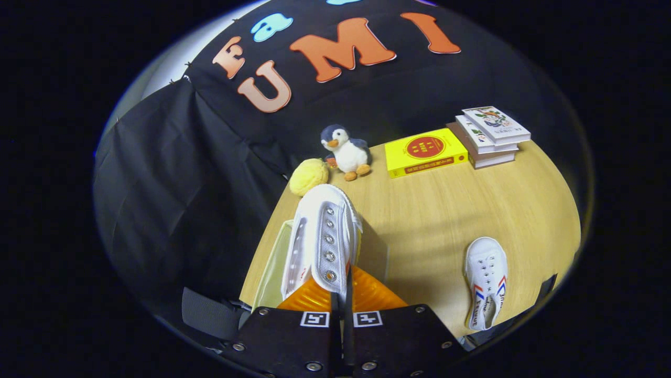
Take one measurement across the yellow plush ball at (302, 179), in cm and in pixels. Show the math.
Actual size ~ 18.3 cm
Edge pixels: (288, 187), (327, 165)
Apparent size = sqrt((327 - 288)**2 + (187 - 165)**2) = 45 px
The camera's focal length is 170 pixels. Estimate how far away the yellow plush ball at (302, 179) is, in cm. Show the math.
Distance = focal length * actual size / apparent size = 170 * 18.3 / 45 = 69.1 cm
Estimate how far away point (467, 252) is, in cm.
25.3
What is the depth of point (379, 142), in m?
0.816
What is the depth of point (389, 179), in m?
0.544
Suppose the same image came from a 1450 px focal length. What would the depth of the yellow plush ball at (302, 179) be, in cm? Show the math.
Distance = focal length * actual size / apparent size = 1450 * 18.3 / 45 = 589.7 cm
